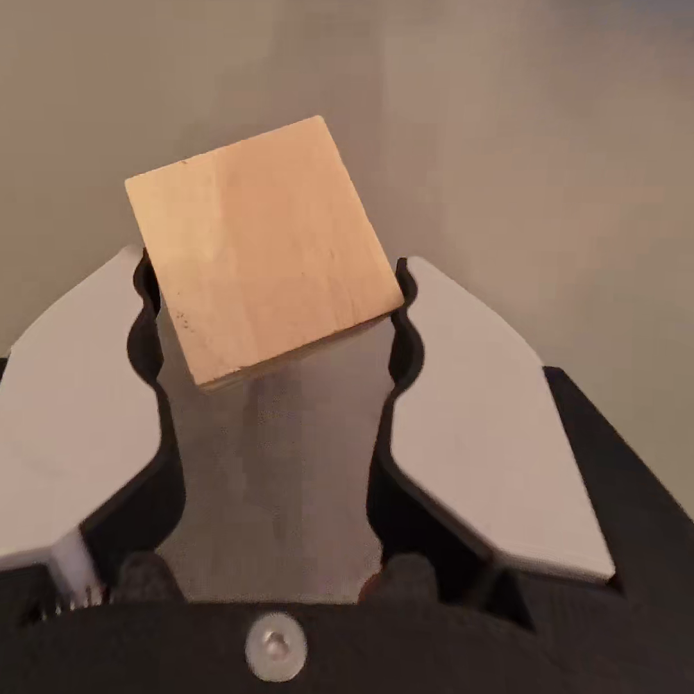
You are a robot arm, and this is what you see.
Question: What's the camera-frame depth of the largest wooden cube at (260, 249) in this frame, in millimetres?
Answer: 114 mm

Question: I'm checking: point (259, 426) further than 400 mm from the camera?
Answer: no

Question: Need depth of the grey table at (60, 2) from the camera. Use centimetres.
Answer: 20.2 cm

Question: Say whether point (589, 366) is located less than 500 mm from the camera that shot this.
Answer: yes

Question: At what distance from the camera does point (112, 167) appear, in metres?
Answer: 0.193 m

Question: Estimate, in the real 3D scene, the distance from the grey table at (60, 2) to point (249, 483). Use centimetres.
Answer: 22.4 cm

